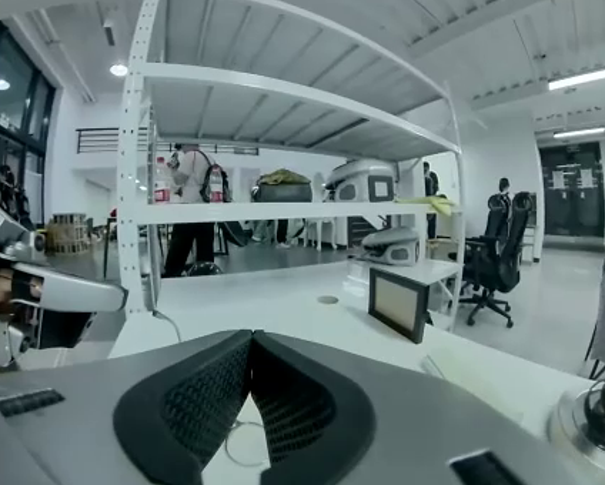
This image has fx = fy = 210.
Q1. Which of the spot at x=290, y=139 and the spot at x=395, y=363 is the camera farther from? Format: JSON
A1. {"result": "spot at x=290, y=139"}

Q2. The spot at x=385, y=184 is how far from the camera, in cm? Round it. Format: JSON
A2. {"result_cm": 119}

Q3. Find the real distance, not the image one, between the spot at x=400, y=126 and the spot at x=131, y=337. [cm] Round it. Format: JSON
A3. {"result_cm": 128}

